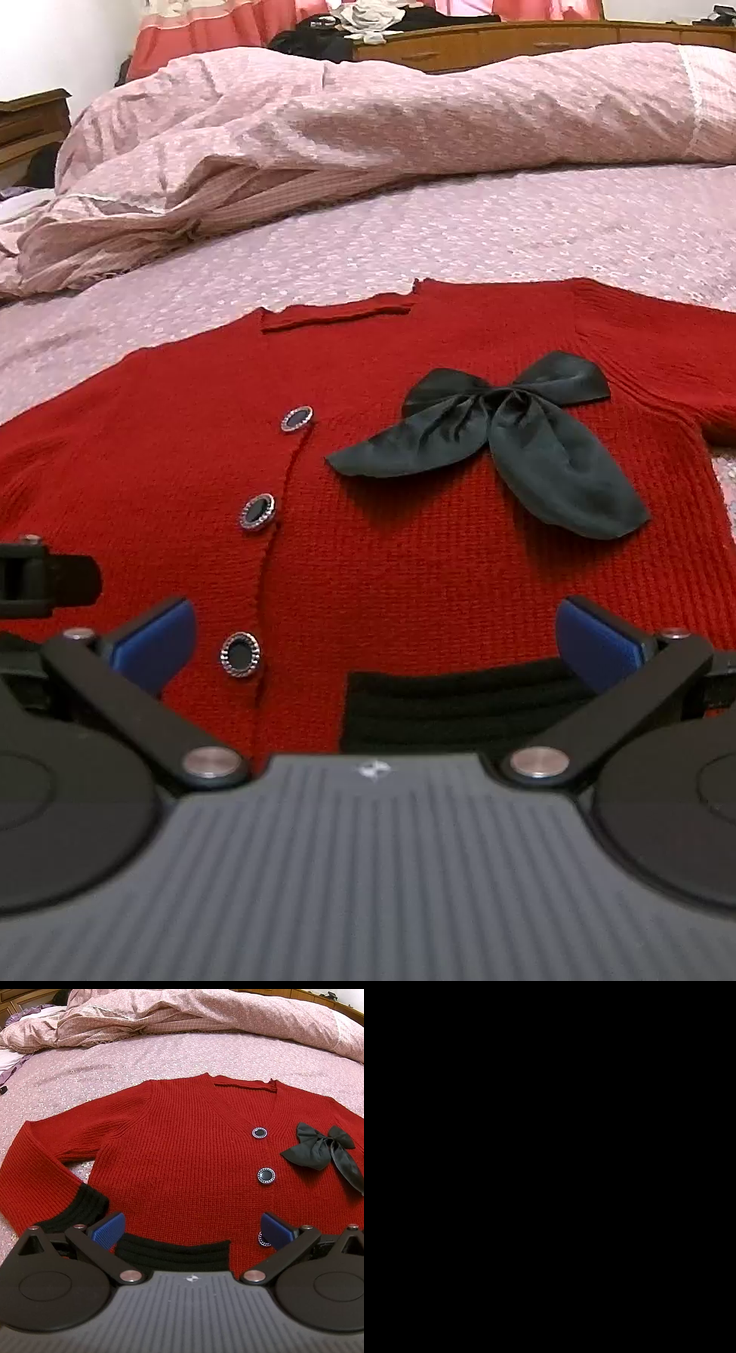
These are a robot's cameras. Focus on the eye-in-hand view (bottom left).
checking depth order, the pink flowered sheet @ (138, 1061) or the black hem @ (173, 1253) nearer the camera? black hem
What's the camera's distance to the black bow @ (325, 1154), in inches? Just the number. 9.8
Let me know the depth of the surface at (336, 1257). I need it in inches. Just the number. 2.3
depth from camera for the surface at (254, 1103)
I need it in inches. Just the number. 13.0
